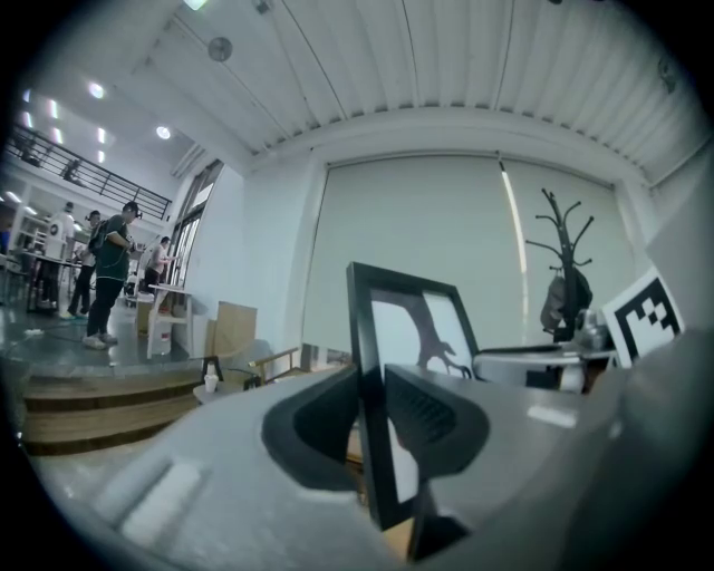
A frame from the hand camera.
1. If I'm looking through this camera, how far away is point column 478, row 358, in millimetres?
143 millimetres
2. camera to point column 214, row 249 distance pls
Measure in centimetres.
168.4 centimetres
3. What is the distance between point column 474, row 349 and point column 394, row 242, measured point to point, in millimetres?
1166 millimetres
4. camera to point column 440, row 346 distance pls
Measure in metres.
0.135 metres
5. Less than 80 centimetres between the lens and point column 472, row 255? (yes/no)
no
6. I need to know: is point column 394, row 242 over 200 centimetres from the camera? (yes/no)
no
